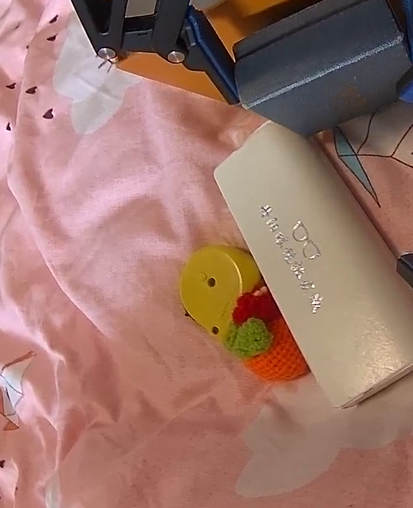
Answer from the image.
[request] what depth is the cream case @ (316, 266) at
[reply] 22 centimeters
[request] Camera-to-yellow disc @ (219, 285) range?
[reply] 28 centimeters
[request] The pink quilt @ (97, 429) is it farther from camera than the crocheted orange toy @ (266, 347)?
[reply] yes
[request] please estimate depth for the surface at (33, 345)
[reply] 43 centimeters
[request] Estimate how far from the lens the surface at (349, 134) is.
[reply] 25 centimeters
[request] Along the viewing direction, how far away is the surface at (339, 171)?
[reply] 25 centimeters
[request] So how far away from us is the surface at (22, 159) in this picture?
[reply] 42 centimeters
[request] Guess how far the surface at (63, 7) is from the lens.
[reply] 47 centimeters
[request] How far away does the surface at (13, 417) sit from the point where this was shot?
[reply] 45 centimeters
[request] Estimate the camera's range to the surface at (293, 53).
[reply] 19 centimeters
